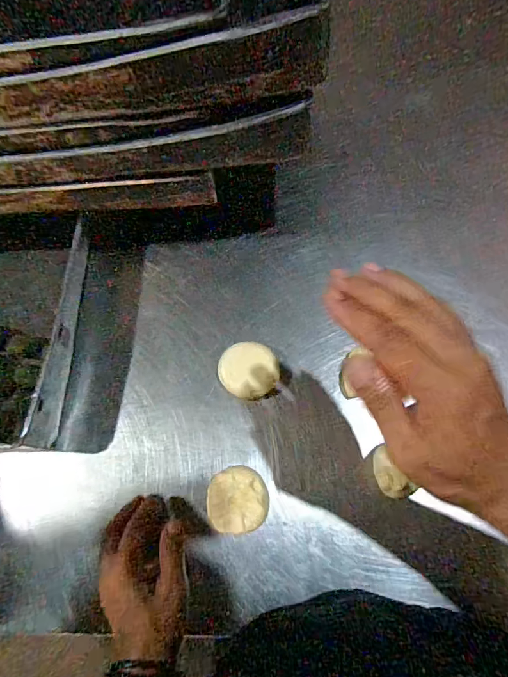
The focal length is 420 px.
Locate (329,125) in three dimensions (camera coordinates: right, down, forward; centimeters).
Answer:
(18.6, -52.8, 104.2)

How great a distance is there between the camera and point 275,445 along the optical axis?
0.453 metres

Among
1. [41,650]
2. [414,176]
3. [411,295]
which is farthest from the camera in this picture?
[414,176]

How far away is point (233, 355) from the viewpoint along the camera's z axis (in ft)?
1.544

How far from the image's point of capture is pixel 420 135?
0.986 metres

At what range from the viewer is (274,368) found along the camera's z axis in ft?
1.524

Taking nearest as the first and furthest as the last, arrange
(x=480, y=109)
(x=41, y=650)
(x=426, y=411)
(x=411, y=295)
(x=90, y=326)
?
1. (x=426, y=411)
2. (x=411, y=295)
3. (x=41, y=650)
4. (x=90, y=326)
5. (x=480, y=109)

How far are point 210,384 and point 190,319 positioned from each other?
0.088 metres

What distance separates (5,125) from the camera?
0.360m

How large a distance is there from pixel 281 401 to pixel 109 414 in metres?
0.197

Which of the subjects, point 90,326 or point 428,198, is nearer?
point 90,326

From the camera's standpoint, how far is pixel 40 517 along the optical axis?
0.445 m

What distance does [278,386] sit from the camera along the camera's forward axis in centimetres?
47.6

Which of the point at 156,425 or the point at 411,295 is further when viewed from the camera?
the point at 156,425

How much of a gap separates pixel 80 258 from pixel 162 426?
23.0 cm

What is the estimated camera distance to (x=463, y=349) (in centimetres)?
22.1

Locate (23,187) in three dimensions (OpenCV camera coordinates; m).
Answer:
(-0.240, -0.158, 0.438)

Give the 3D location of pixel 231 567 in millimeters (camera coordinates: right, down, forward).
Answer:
(-22, 228, 418)

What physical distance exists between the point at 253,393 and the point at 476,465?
11.01 inches

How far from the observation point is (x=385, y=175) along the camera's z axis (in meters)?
1.069

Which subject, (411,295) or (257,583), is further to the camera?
(257,583)

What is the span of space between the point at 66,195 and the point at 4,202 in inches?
2.58

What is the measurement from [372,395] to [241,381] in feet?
0.840
